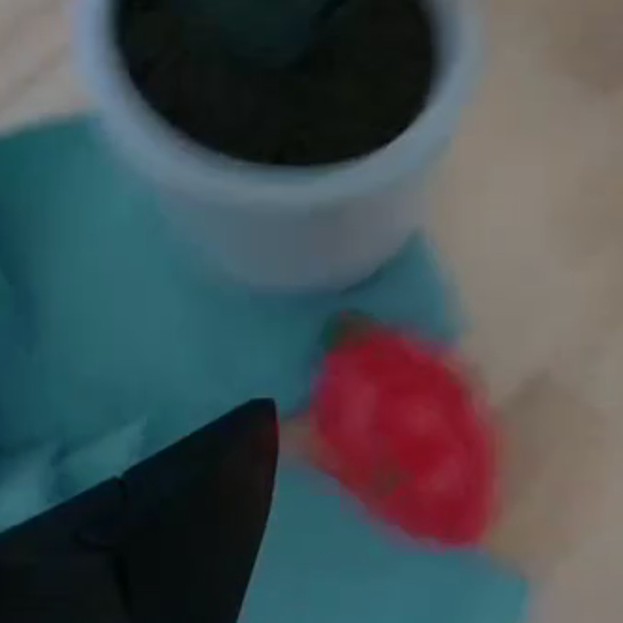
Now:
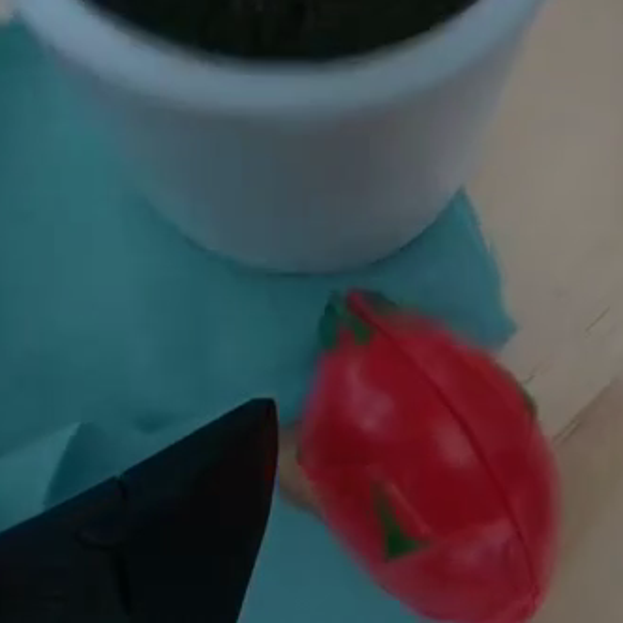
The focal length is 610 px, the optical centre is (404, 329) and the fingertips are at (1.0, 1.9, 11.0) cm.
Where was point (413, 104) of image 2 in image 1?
[377, 194]
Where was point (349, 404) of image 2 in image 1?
[344, 398]
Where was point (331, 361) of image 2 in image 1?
[328, 366]
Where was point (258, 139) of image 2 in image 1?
[272, 218]
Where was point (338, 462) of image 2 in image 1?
[338, 439]
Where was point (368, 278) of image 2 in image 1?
[352, 299]
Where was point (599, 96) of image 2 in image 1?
[520, 148]
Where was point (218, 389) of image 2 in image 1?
[240, 385]
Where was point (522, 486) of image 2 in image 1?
[474, 451]
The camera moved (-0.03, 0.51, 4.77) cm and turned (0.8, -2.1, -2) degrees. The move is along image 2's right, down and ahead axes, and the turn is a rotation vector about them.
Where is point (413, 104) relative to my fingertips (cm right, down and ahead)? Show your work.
Same point in image 1: (377, 194)
Lens distortion: small
Corrected for the turn = (377, 194) rotated by (-0.8, 2.1, 2) degrees = (404, 203)
Shift in y = 203 - 104 = 99 px
Pixels from centre = 203 - 329 = -126 px
Depth = (focal length * move down - pixels from centre * move ahead) / shift = (610 * 0.51 - (-126) * 4.77) / 99 = (311.1 - (-601.02)) / 99 = 912.12 / 99 = 9.2 cm
Right of the camera = (x - centre x) * depth / focal length = (413 - 404) * 9.2 / 610 = 0.1 cm
Down from the camera = (y - centre y) * depth / focal length = (104 - 329) * 9.2 / 610 = -3.4 cm
From the fingertips = (right, down, depth) - fingertips = (0.1, -3.4, 9.2) - (1.0, 1.9, 11.0) = (-0.9, -5.3, -1.8) cm
Would the fingertips close on that exact spot? no
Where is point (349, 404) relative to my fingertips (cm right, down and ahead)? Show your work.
Same point in image 1: (344, 398)
Lens distortion: small
Corrected for the turn = (344, 398) rotated by (-0.8, 2.1, 2) degrees = (364, 405)
Shift in x = 364 - 349 = 15 px
Pixels from centre = 364 - 404 = -40 px
Depth = (focal length * move right - pixels from centre * move ahead) / shift = (610 * (-0.03) - (-40) * 4.77) / 15 = (-18.3 - (-190.8)) / 15 = 172.5 / 15 = 11.5 cm
Right of the camera = (x - centre x) * depth / focal length = (349 - 404) * 11.5 / 610 = -1.0 cm
Down from the camera = (y - centre y) * depth / focal length = (404 - 329) * 11.5 / 610 = 1.4 cm
From the fingertips = (right, down, depth) - fingertips = (-1.0, 1.4, 11.5) - (1.0, 1.9, 11.0) = (-2.0, -0.5, 0.5) cm
Would the fingertips close on that exact spot? maybe
